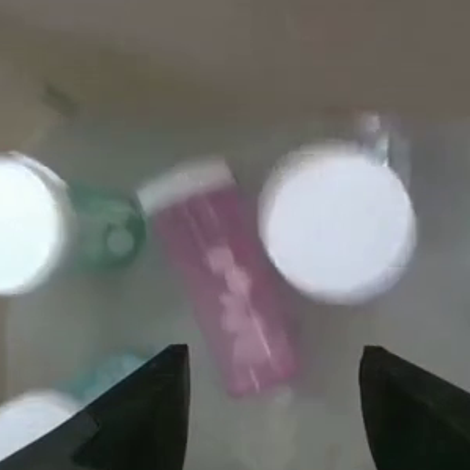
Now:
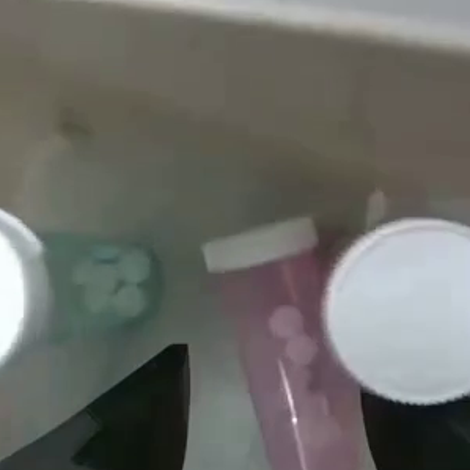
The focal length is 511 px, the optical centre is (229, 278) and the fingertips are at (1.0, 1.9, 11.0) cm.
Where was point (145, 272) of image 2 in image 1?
[128, 216]
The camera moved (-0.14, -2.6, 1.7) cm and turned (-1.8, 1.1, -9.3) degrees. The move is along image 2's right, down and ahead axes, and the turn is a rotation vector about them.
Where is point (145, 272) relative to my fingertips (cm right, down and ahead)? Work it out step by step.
Same point in image 1: (128, 216)
Lens distortion: small
Without the rotation = (128, 216) rotated by (1.8, -1.1, 9.3) degrees = (130, 183)
Parallax in y = 183 − 272 = -89 px
Pixels from centre = 183 − 278 = -95 px
Depth = (focal length × move down − pixels from centre × move ahead) / parallax = (511 × (-2.6) − (-95) × 1.7) / (-89) = (-1328.6 − (-161.5)) / (-89) = -1167.1 / (-89) = 13.1 cm
Right of the camera = (x − centre x) × depth / focal length = (145 − 229) × 13.1 / 511 = -2.2 cm
Down from the camera = (y − centre y) × depth / focal length = (272 − 278) × 13.1 / 511 = -0.2 cm
From the fingertips = (right, down, depth) − fingertips = (-2.2, -0.2, 13.1) − (1.0, 1.9, 11.0) = (-3.2, -2.1, 2.1) cm
Between the fingers? no
